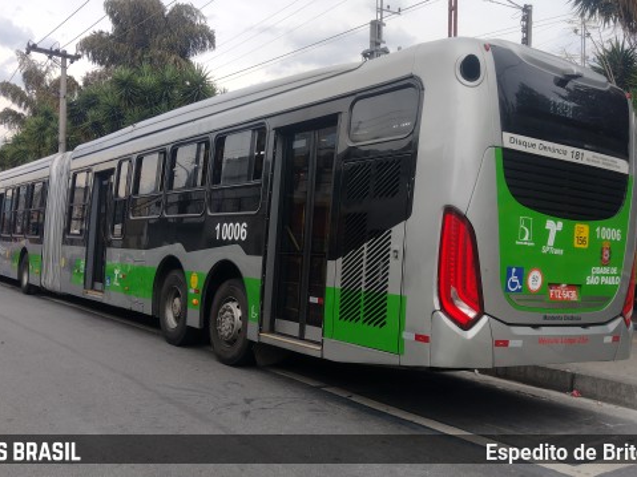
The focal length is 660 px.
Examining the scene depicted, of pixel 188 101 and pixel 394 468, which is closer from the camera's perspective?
pixel 394 468

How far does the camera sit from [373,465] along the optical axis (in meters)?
4.63

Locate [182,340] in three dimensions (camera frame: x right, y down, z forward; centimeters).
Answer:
(-186, 140, 898)

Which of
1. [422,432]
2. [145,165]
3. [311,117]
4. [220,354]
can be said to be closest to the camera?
[422,432]

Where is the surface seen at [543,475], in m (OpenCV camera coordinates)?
(1.57, 1.65, 4.64)

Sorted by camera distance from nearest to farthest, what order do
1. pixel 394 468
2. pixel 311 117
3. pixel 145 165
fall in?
1. pixel 394 468
2. pixel 311 117
3. pixel 145 165

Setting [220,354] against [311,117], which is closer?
[311,117]

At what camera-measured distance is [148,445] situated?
4919 millimetres

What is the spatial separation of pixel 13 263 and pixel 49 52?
47.9 feet

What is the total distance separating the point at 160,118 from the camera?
10254mm

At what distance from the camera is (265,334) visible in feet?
23.2

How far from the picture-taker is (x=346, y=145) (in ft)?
20.3

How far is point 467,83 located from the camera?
207 inches

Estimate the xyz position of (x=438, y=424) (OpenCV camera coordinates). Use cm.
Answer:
(104, 162, 576)

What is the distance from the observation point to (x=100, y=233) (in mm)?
11724

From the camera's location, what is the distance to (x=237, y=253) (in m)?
7.63

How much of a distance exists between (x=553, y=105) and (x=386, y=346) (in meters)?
2.55

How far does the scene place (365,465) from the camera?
15.2 ft

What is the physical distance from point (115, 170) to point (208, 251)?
3.83 meters

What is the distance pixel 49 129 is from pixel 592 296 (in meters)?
31.2

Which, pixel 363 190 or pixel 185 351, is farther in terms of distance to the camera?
pixel 185 351

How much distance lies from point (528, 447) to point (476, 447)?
17.1 inches

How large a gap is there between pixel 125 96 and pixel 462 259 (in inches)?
795
